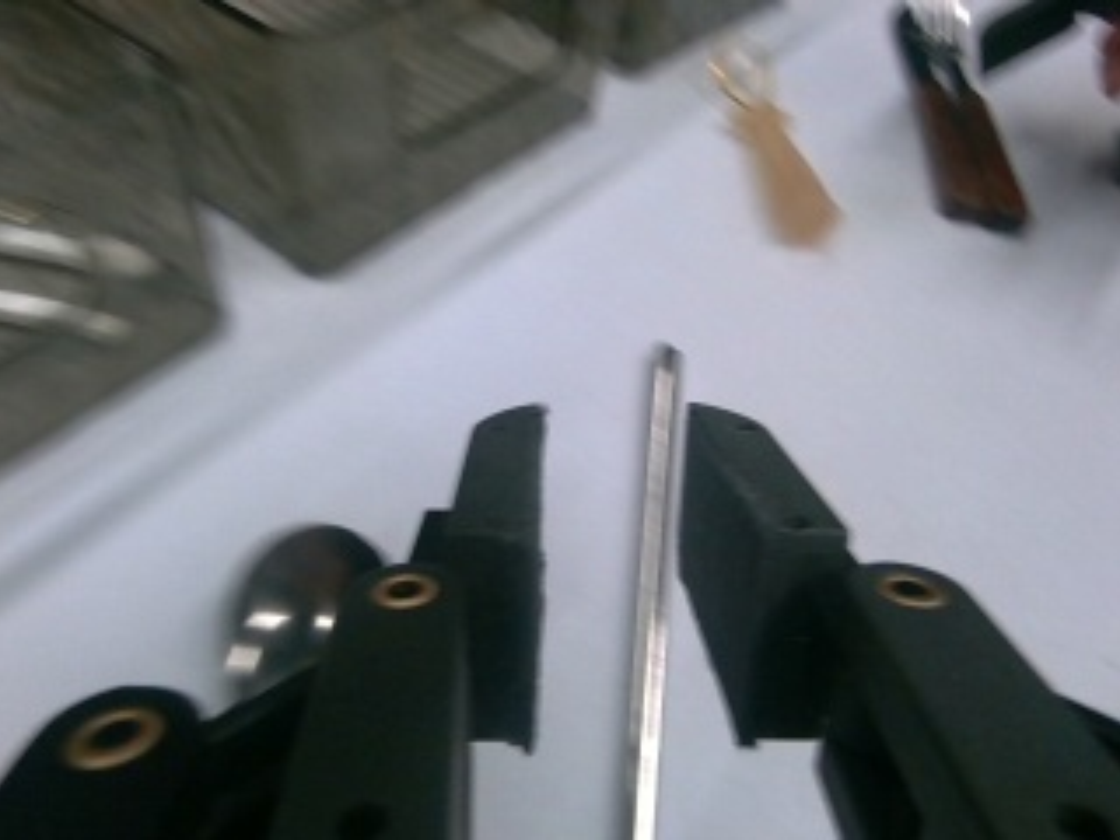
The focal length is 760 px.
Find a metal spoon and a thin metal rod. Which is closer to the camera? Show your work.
Metal spoon: at (313, 565), depth ≈ 15.9 cm
Thin metal rod: at (652, 603), depth ≈ 18.4 cm
Depths: 15.9 < 18.4
Closer: metal spoon
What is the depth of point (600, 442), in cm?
21.2
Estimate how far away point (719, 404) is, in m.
0.227
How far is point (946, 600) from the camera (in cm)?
6.9
